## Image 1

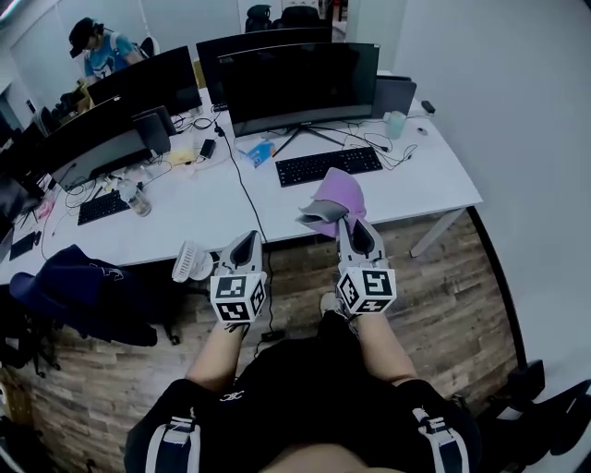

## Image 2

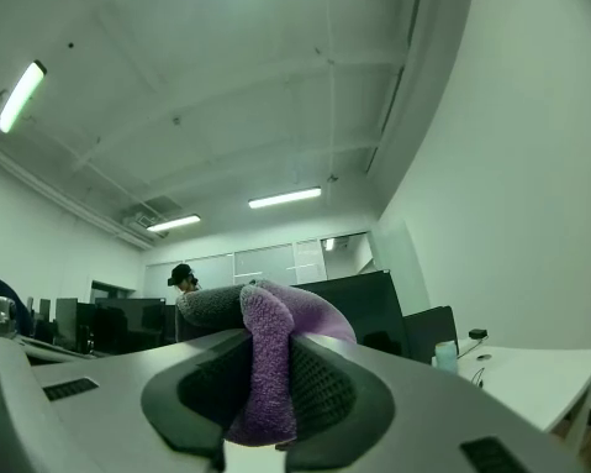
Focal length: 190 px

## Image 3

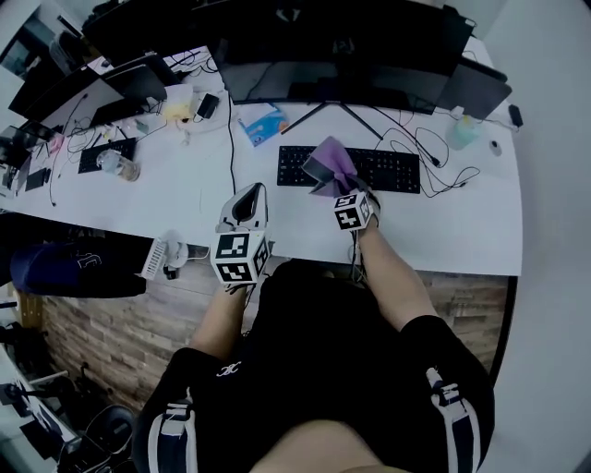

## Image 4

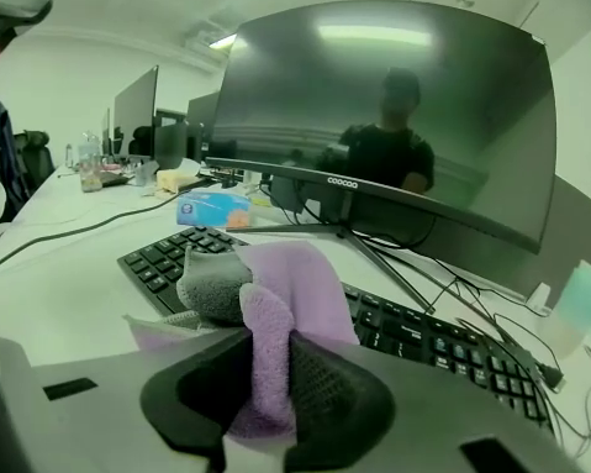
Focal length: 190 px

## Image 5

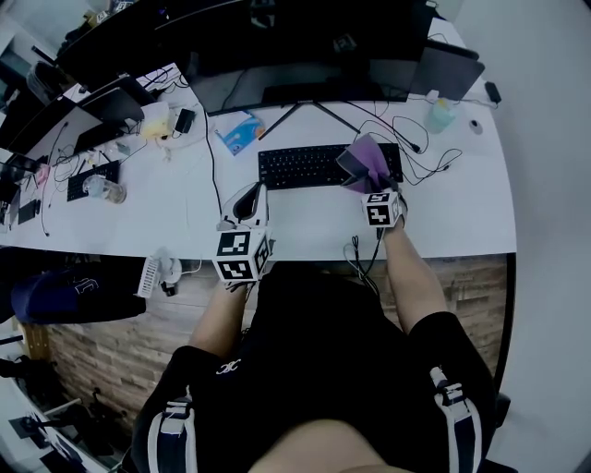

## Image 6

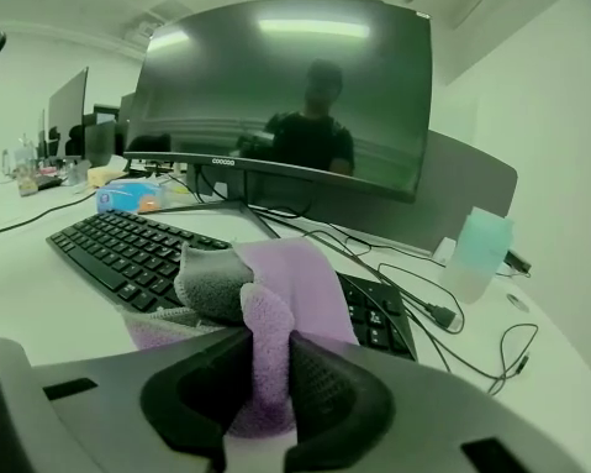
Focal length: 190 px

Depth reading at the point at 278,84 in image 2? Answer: Close to 2.09 m.
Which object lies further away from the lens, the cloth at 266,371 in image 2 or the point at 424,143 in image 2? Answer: The point at 424,143 in image 2 is further away.
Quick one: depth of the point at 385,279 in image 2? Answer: I'd say 0.76 m.
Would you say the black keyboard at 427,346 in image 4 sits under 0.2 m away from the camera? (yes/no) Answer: Yes.
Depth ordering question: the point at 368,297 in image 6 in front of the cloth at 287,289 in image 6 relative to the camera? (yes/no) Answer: No.
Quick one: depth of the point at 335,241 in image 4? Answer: I'd say 0.35 m.
